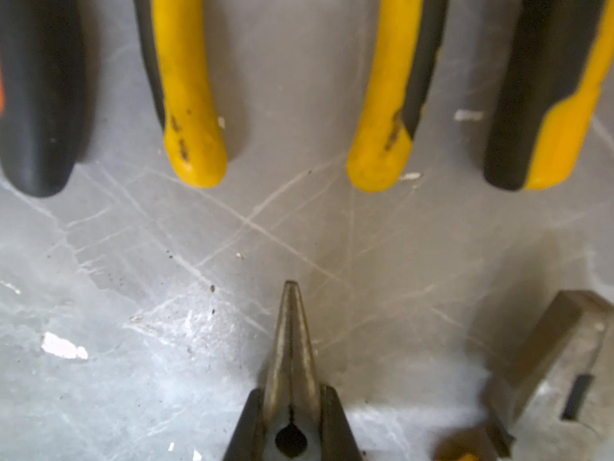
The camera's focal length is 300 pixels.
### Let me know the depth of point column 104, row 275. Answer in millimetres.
85 mm

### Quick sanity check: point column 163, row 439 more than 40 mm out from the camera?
yes

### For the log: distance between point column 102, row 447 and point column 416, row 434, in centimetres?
11.3 cm

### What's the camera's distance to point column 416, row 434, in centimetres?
10.2 cm

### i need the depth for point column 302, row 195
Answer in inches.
3.1 in

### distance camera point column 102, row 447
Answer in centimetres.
10.4 cm

